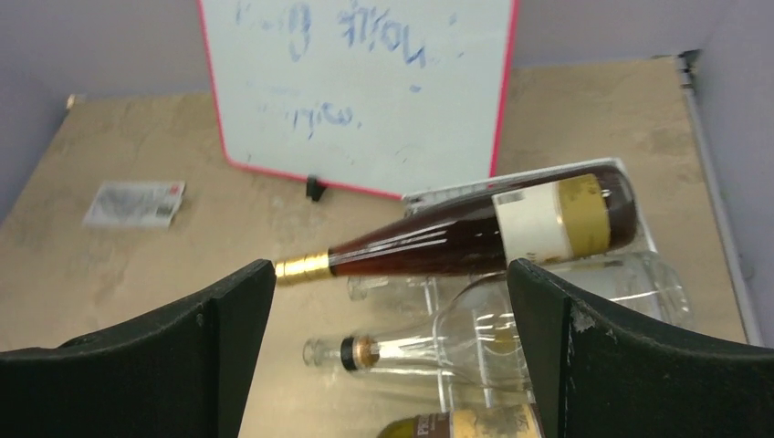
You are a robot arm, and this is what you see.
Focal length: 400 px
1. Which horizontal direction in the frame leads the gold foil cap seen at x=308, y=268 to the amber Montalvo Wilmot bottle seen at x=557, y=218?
right
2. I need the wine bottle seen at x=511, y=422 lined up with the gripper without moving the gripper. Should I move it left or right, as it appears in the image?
left
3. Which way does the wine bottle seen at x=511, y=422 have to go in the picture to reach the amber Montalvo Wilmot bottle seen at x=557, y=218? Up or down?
up
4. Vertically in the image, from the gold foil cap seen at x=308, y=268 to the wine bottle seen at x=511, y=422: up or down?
down
